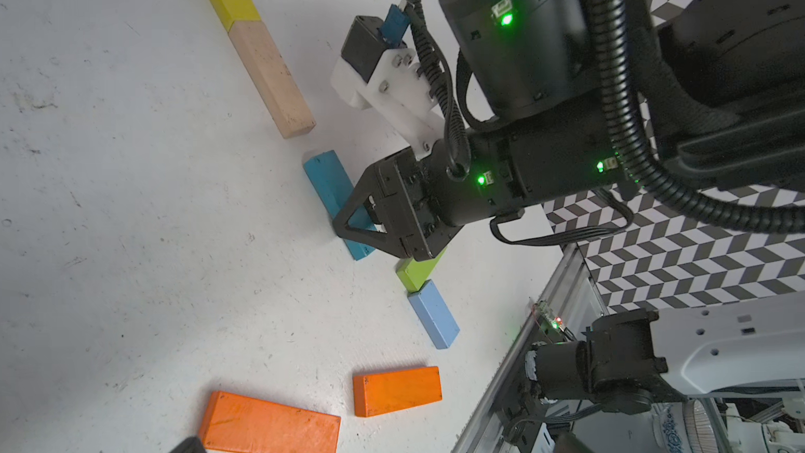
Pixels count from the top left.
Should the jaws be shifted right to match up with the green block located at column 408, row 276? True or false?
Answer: true
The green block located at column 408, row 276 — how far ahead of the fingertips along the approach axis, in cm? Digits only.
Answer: 22.5
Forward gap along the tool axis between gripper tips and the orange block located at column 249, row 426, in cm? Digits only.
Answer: 8.0
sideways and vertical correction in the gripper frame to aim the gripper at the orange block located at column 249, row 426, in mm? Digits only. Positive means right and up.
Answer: [-68, -98]
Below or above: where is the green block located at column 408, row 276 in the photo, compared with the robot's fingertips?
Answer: above
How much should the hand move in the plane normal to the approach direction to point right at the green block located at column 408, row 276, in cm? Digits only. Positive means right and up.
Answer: [4.6, -8.8]
